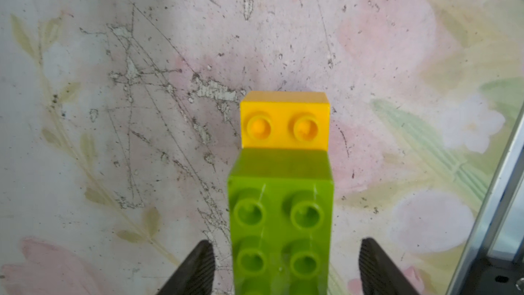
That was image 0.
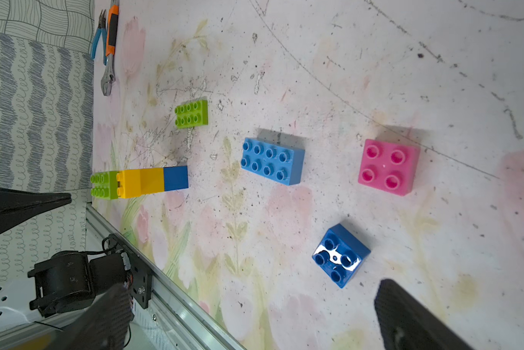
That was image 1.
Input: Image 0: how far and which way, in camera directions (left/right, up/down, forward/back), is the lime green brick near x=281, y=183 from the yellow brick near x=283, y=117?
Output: left by 0.0 cm, down by 1.7 cm, back by 1.5 cm
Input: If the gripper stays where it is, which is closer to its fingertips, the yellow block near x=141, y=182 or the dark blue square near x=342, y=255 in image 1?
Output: the dark blue square
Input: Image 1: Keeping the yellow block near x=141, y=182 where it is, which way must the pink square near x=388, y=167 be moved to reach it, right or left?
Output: left
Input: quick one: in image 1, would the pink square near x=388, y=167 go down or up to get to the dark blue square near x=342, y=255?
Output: down
